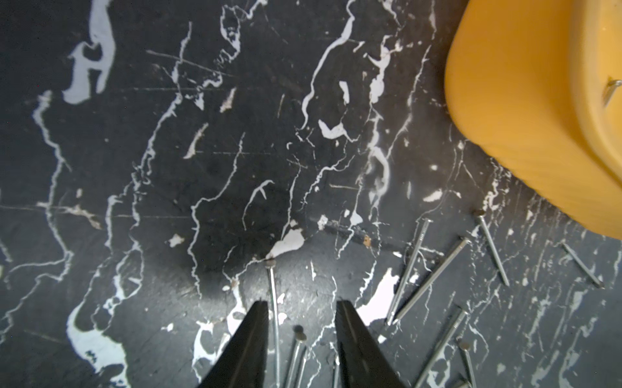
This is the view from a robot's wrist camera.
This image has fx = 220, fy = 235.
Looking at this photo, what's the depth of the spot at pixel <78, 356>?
100 mm
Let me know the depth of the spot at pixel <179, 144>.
99 mm
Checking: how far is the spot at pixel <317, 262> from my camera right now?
125 mm
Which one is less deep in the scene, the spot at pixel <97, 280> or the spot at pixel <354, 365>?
The spot at pixel <354, 365>
